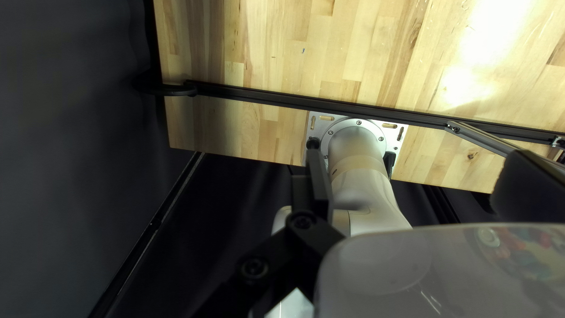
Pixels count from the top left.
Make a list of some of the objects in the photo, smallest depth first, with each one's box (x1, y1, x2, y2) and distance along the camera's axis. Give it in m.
- black metal rail: [179, 80, 565, 145], 0.565 m
- black metal rail: [88, 152, 205, 318], 0.824 m

